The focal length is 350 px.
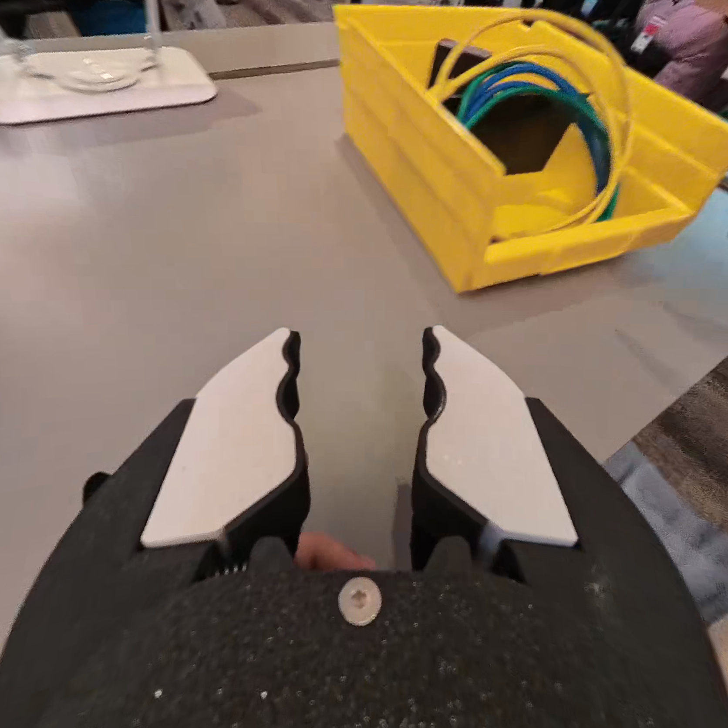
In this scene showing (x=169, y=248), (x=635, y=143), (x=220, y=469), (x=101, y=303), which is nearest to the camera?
(x=220, y=469)

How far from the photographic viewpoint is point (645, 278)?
0.307 metres

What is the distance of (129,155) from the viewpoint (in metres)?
0.333

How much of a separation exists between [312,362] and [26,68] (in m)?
0.494

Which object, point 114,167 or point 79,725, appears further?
point 114,167

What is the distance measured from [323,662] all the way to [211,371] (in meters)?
0.200

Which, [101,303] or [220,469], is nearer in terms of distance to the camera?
[220,469]

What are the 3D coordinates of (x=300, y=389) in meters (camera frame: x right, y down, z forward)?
(-0.040, 0.016, 0.219)

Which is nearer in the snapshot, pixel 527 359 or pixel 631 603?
pixel 631 603

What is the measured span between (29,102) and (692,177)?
0.618 meters

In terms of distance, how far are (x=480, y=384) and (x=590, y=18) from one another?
2.443 metres

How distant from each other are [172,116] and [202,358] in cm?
32.9

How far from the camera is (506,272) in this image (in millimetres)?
249

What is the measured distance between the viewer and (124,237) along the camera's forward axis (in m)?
0.275

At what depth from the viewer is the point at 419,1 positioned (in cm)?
307.4

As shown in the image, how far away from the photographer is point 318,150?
371mm

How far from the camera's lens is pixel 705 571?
0.807 ft

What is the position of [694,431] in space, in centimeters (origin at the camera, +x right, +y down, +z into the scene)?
(96.5, 19.7, 102.5)

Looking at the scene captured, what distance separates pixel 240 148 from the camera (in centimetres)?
35.8

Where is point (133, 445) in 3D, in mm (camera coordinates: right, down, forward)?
(-125, 44, 191)

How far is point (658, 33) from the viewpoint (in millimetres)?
1420

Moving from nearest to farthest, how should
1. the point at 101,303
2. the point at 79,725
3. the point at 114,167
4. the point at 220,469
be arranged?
1. the point at 79,725
2. the point at 220,469
3. the point at 101,303
4. the point at 114,167

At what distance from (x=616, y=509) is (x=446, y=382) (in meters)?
0.045
